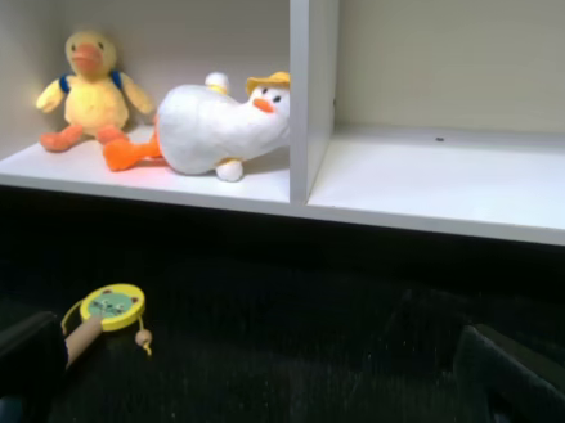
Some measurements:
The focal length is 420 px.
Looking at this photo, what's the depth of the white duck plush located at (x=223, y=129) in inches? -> Roughly 13.4 in
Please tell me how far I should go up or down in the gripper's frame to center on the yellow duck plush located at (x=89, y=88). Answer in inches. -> Down 1.4 in
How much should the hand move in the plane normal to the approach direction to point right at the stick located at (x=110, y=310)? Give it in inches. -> Left 4.9 in, down 6.4 in
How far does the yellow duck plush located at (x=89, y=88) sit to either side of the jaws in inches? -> Left 7.5 in
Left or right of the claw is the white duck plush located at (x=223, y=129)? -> Left
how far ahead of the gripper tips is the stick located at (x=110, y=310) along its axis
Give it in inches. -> Roughly 6.8 in
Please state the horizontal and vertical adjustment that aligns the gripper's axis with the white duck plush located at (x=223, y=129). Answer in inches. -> Left 1.5 in, down 1.6 in
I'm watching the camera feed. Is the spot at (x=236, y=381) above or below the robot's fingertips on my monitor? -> Below
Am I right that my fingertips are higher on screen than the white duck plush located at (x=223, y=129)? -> No
